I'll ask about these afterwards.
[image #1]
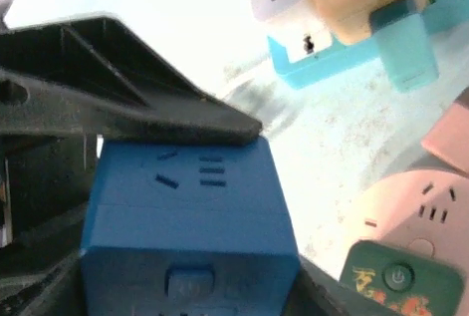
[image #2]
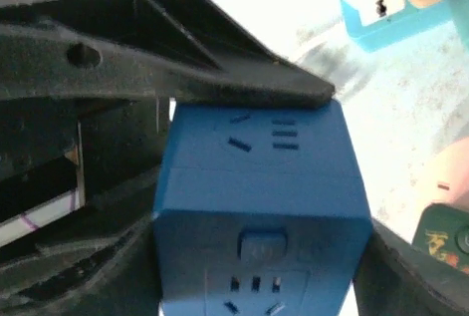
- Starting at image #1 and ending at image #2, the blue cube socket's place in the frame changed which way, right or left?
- Right
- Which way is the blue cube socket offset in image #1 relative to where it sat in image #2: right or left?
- Left
